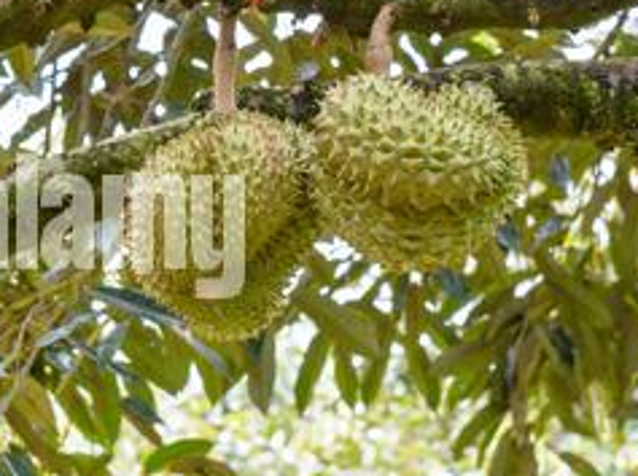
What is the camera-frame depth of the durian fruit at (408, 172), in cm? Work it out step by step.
Edge pixels: (313, 172), (528, 172)
Real size across the line of sight ≈ 20.8 cm
Size in pixels = 528 − 313 = 215 px
Focal length ≈ 1650 px
Depth = focal length × real size ÷ size in pixels = 1650 × 20.8 ÷ 215 = 159.6 cm
